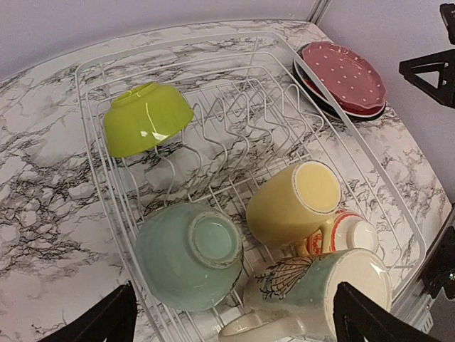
Which edge of the photo, right or left, is the yellow mug farther from?
[A] right [B] left
[B] left
Left or right: which direction should I push the yellow mug to close its gap with the photo's centre line?
[A] left [B] right
[A] left
